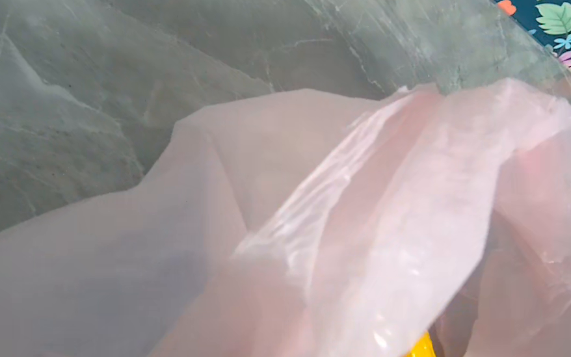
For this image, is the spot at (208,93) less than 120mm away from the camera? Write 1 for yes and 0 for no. 0
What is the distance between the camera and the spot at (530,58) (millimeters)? The spot at (530,58) sits about 539mm away.
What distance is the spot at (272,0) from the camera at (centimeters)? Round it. The camera is 29cm from the spot at (272,0).
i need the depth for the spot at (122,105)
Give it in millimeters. Looks like 215mm.
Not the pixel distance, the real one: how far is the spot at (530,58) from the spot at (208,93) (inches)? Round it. Close to 18in.
